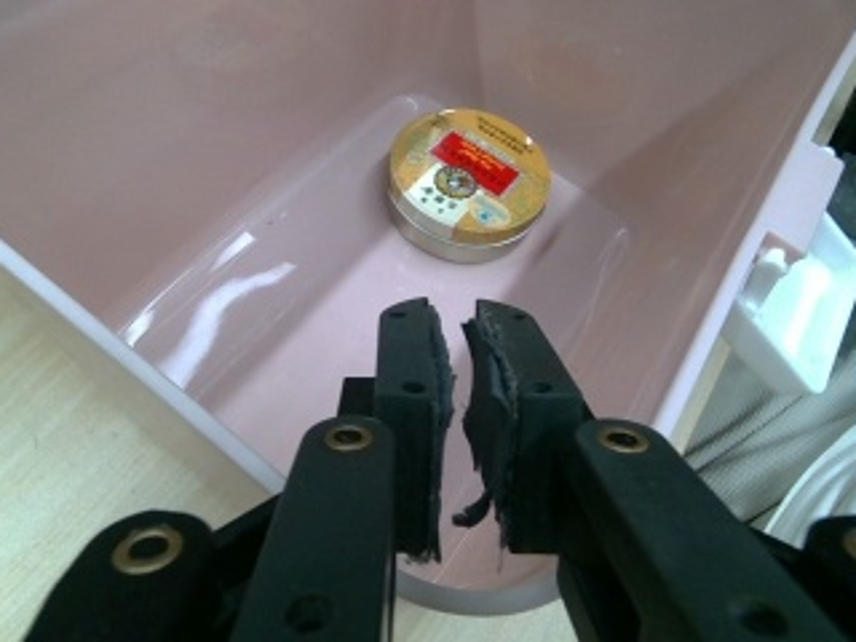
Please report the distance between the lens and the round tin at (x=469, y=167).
Looks like 242 millimetres.

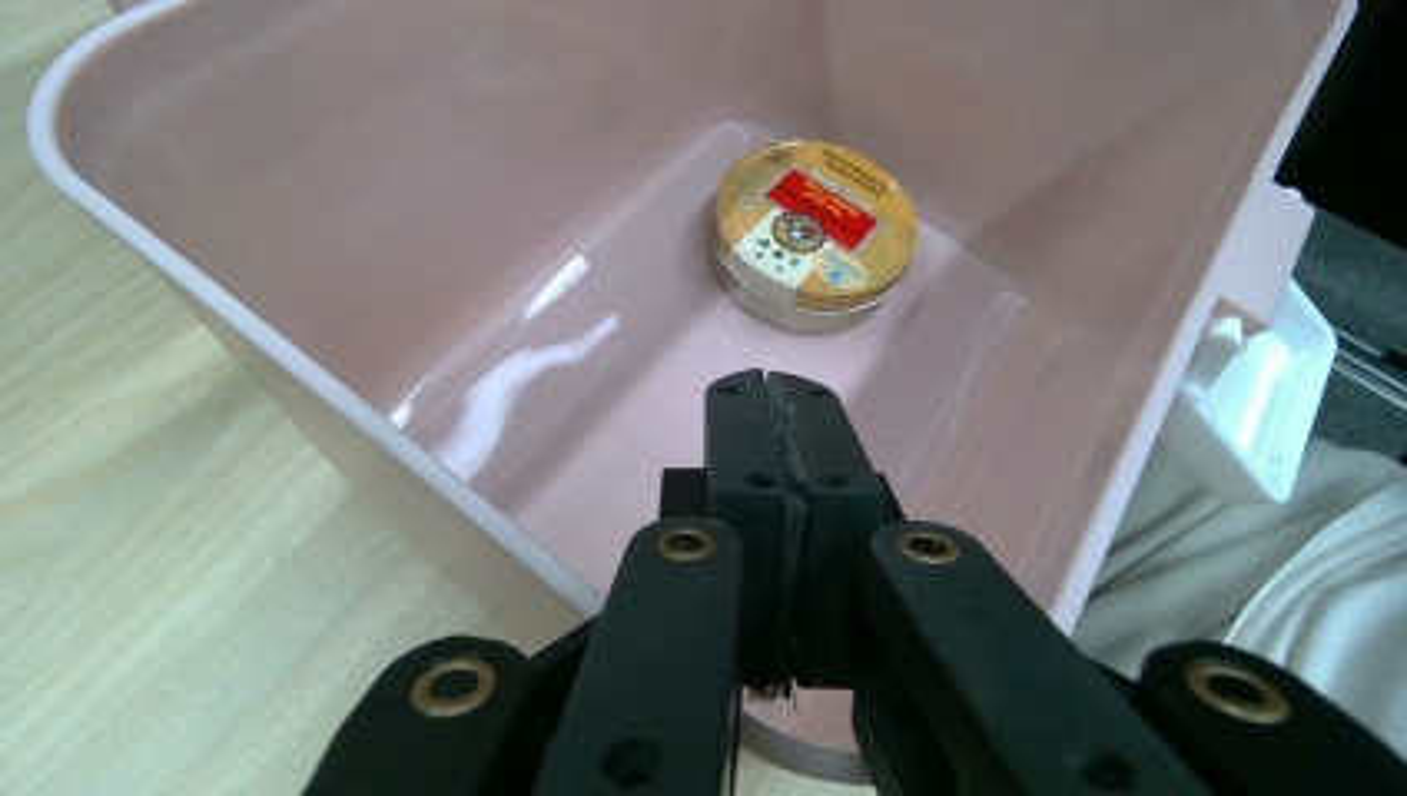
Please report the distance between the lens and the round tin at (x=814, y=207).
Looks like 240 millimetres.

